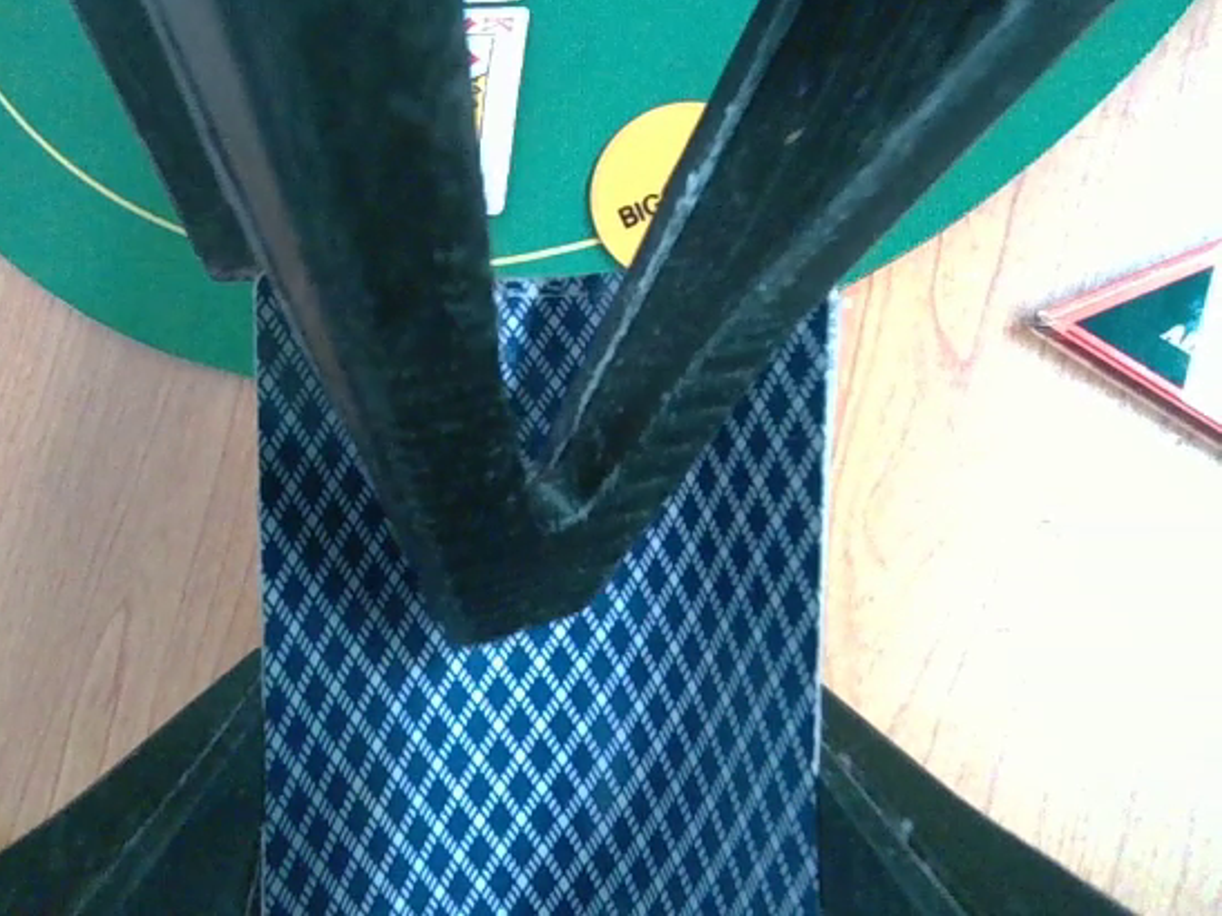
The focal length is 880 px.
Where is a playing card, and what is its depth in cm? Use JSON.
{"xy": [494, 27], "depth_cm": 24.7}
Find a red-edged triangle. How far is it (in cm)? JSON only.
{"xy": [1144, 329], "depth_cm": 19.8}
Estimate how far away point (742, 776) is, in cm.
7.4
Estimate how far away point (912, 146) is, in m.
0.06
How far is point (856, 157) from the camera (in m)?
0.06
